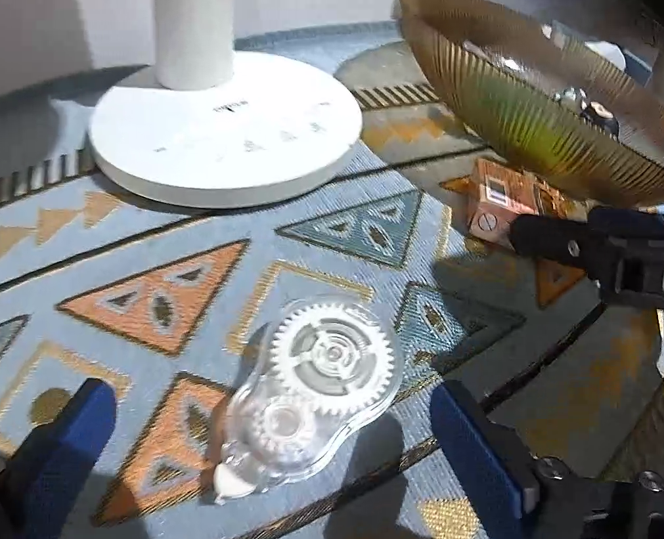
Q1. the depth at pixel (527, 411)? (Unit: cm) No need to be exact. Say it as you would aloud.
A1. fourteen centimetres

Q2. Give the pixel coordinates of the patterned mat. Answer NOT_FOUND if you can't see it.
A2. (156, 291)

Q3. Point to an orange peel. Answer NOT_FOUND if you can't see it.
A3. NOT_FOUND

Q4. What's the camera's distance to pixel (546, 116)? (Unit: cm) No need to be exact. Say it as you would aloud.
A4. seventeen centimetres

